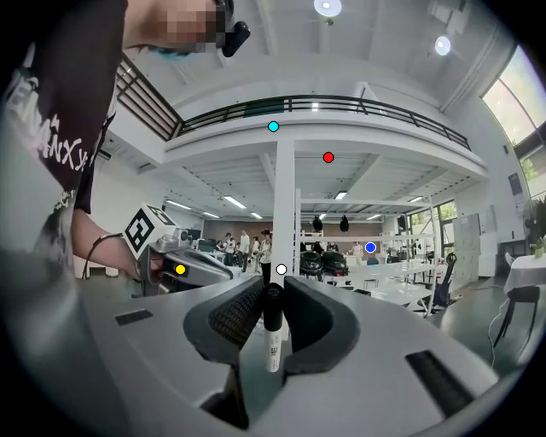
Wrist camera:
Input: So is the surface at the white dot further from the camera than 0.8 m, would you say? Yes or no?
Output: yes
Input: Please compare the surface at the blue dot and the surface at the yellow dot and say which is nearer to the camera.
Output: surface at the yellow dot
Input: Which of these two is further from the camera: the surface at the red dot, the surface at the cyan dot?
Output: surface at the red dot
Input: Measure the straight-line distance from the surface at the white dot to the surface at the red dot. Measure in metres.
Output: 2.11
